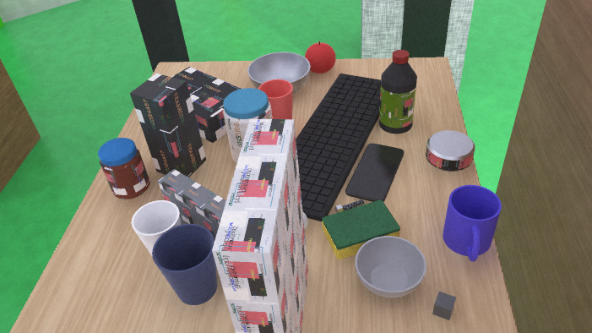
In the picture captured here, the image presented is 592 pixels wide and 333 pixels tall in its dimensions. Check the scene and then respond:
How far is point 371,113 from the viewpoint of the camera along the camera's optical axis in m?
1.050

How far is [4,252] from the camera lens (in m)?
1.728

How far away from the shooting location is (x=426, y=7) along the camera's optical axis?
1.976m

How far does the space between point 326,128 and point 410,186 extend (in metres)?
0.218

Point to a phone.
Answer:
[375, 172]

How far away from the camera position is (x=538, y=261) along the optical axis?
45.75 inches

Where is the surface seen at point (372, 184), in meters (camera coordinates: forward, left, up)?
(0.906, -0.136, -0.032)

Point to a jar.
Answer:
(123, 168)

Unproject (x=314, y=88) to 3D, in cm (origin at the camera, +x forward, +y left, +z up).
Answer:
(116.7, -4.3, 17.8)

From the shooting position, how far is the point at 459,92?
223.1 centimetres

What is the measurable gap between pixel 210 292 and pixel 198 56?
2.068 meters

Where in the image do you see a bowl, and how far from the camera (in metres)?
[390, 266], 0.776 metres

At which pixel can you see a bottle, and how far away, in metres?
[398,95], 0.961 metres

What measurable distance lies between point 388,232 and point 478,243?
135 mm

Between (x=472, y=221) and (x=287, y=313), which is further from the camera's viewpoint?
(x=472, y=221)

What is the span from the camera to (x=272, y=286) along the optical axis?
48.6cm

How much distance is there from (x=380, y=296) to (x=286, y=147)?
1.016 ft

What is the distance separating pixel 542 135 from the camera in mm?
1142

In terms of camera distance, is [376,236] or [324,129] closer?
[376,236]

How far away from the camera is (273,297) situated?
49.7 centimetres

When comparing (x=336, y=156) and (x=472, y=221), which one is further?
(x=336, y=156)
